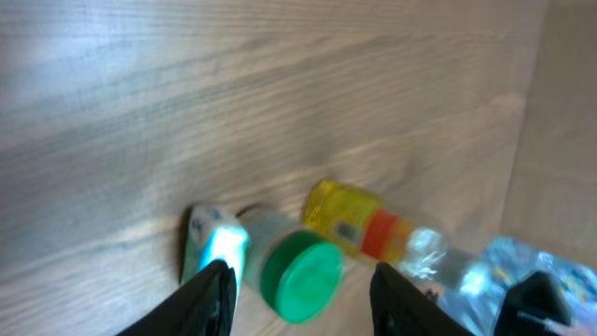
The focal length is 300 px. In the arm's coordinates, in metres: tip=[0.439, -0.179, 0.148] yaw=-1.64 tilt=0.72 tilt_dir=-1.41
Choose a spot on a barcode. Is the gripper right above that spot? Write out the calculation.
Barcode: at (349, 232)
Going straight down, the gripper lands at: (150, 164)
Offset right in the image ≈ 0.144 m
Offset up in the image ≈ -0.077 m
Image right, in the arm's axes = (cos(yaw), sin(yaw)) = (cos(-1.64), sin(-1.64)) = (-0.069, -0.998)
Image up, in the arm's axes = (-sin(yaw), cos(yaw)) = (0.998, -0.069)
Move = offset right × image right + offset up × image up = 0.144 × (-0.069, -0.998) + (-0.077) × (0.998, -0.069) = (-0.087, -0.138) m
Target = tip + move = (0.439, -0.179) + (-0.087, -0.138) = (0.352, -0.317) m
Length of the move = √((-0.087)² + (-0.138)²) = 0.163 m
Lined up (within 0.02 m)? 0.163 ≥ 0.02, so no
